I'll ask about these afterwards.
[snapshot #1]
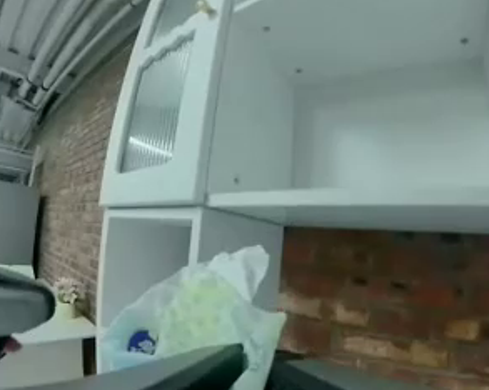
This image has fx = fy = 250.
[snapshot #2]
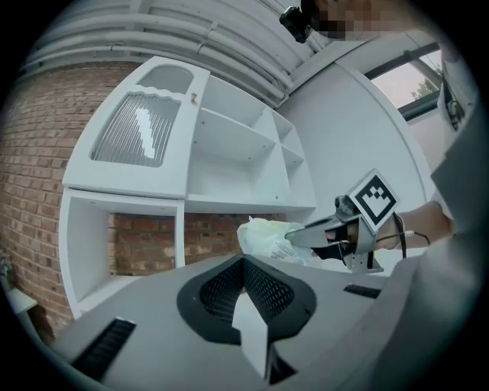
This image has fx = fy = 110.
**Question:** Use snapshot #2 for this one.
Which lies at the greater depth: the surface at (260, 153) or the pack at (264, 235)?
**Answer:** Of the surface at (260, 153) and the pack at (264, 235), the one farther from the camera is the surface at (260, 153).

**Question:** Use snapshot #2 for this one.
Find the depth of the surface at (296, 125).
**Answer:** The distance between the lens and the surface at (296, 125) is 1.133 metres.

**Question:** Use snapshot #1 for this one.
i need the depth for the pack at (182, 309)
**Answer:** The photo places the pack at (182, 309) at a depth of 0.116 metres.

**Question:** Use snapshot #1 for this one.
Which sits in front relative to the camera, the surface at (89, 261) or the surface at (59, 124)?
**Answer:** Out of the surface at (89, 261) and the surface at (59, 124), closest to the camera is the surface at (89, 261).

